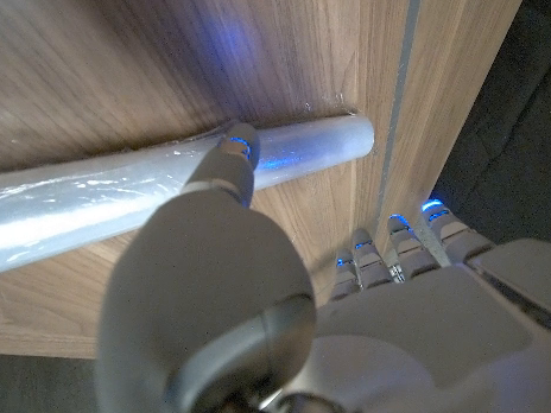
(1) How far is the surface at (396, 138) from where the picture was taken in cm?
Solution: 40.1
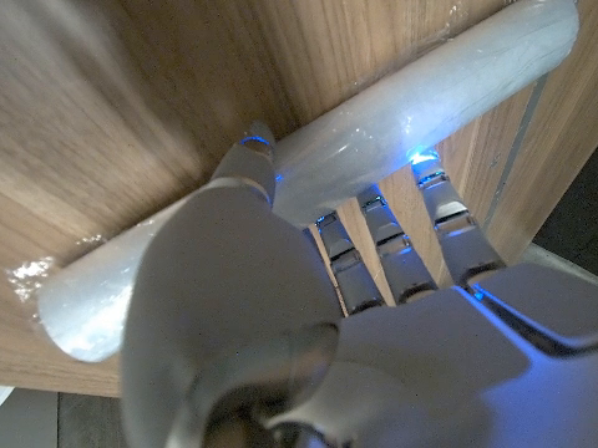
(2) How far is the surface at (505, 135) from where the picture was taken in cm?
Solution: 28.9
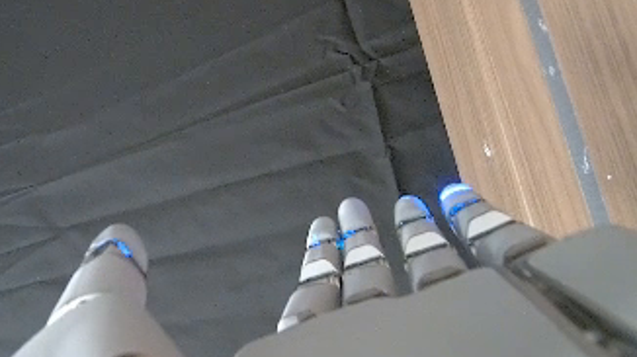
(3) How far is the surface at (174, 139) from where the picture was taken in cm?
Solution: 68.3
